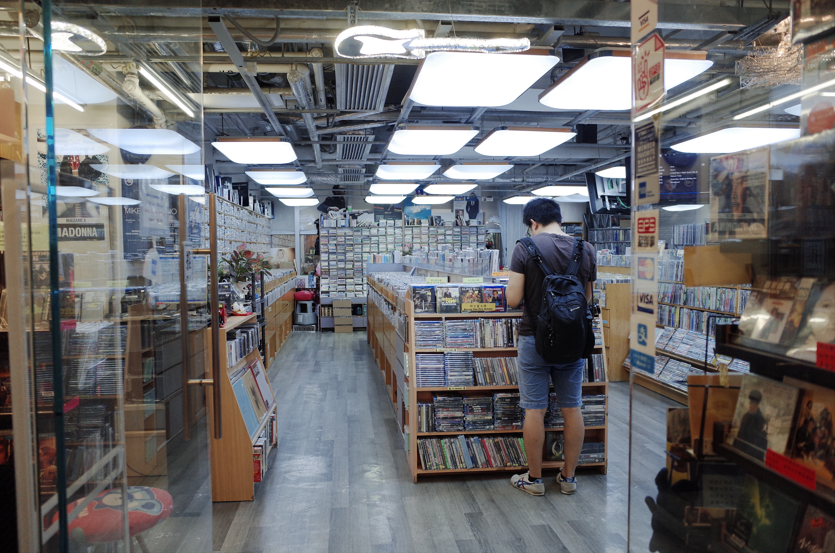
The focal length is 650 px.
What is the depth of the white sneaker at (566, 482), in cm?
385.9
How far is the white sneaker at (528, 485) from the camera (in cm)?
373.3
